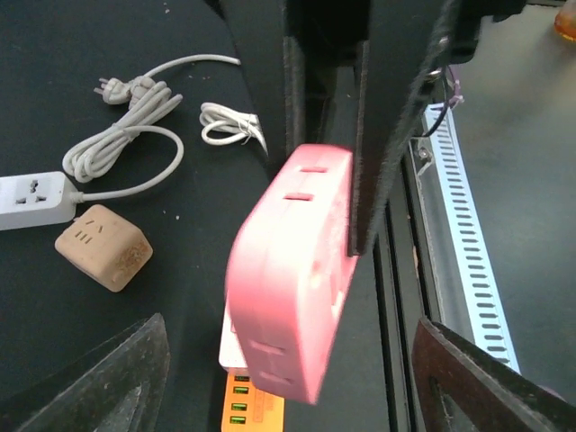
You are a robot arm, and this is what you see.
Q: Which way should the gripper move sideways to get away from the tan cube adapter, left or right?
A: right
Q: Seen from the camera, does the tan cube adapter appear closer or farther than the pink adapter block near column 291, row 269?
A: farther
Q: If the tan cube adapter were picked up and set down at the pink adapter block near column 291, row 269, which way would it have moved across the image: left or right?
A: right
